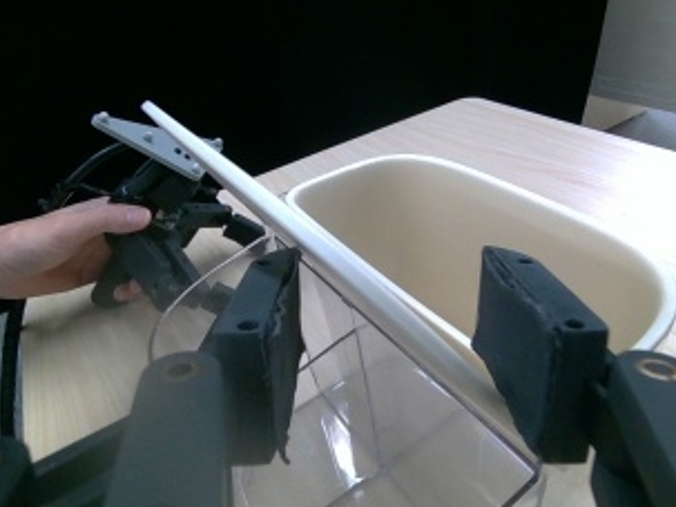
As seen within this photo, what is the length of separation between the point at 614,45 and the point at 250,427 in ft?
6.607

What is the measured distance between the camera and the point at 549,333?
0.238ft

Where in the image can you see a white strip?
(324, 257)

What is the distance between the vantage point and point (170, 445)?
5.6 cm

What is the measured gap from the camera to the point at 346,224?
25.0 centimetres

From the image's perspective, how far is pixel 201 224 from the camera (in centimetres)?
40.7

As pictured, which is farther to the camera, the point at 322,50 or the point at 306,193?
the point at 322,50

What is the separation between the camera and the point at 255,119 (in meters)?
0.965

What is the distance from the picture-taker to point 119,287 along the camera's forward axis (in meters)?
0.384

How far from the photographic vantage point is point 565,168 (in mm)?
490

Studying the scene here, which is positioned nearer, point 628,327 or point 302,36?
point 628,327

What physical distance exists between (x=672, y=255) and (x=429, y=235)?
230mm

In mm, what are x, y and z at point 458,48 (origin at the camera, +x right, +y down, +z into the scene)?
(272, -463, 1086)

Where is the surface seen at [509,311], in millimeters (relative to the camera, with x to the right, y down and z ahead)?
(31, 10, 86)

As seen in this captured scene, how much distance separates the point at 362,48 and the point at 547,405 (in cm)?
101.9

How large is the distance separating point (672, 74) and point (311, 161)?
155.7 centimetres

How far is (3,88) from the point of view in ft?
2.501

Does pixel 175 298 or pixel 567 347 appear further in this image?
pixel 175 298
